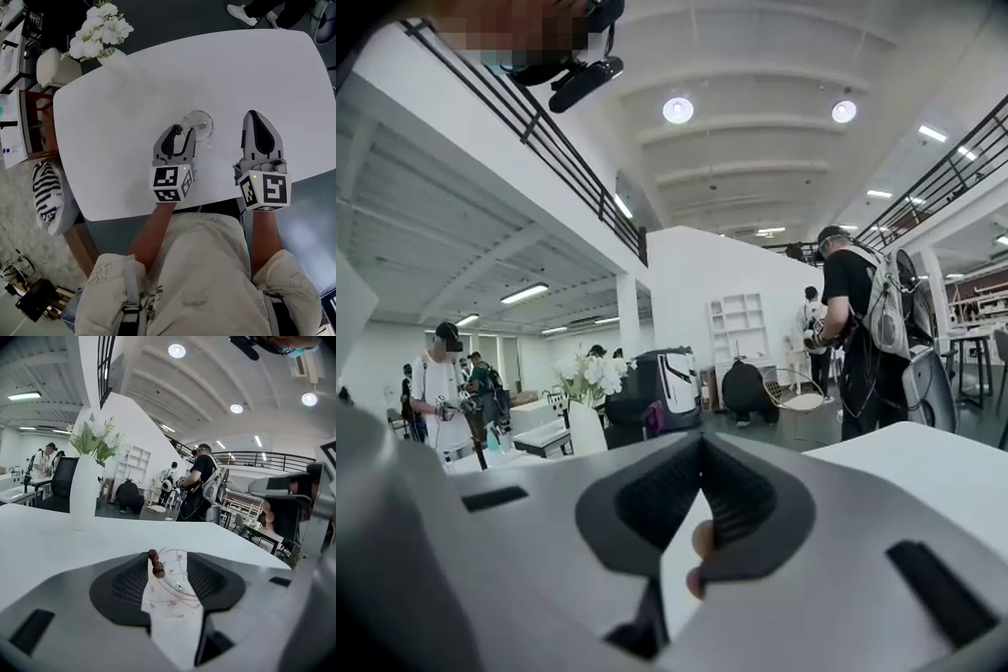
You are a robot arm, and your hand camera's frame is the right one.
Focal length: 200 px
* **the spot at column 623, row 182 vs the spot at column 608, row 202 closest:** The spot at column 608, row 202
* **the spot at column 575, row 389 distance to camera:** 38 centimeters
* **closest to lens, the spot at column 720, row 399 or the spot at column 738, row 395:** The spot at column 738, row 395
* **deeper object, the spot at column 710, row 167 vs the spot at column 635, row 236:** The spot at column 710, row 167
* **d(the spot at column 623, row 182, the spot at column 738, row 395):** 584 centimeters
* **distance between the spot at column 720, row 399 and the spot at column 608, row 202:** 391 centimeters
